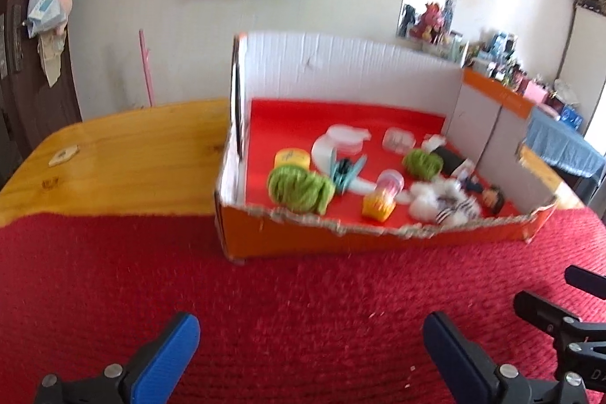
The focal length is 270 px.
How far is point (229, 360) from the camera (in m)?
0.117
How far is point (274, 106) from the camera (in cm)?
27.9
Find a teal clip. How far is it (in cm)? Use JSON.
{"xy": [343, 171], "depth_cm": 21.7}
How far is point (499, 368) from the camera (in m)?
0.062
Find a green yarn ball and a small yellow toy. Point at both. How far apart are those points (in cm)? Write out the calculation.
Green yarn ball: at (299, 189), depth ~ 16.4 cm
Small yellow toy: at (379, 203), depth ~ 17.4 cm
Offset in the image plane ~ 5.3 cm
Depth offset = 17.4 - 16.4 = 1.0 cm
Straight-line distance = sqrt(offset in the image plane**2 + depth offset**2) = sqrt(5.3**2 + 1.0**2) = 5.4 cm
